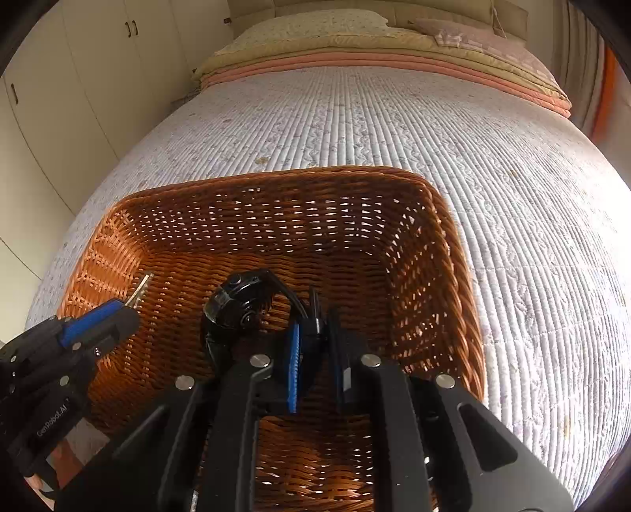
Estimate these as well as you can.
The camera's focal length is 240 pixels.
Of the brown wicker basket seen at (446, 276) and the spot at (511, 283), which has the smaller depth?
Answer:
the brown wicker basket seen at (446, 276)
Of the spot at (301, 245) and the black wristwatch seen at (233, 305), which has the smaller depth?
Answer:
the black wristwatch seen at (233, 305)
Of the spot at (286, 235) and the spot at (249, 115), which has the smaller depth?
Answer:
the spot at (286, 235)
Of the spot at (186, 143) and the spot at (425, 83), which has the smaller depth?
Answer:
the spot at (186, 143)
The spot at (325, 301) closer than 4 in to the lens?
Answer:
no
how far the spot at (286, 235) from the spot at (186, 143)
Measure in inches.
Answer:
about 14.2 in
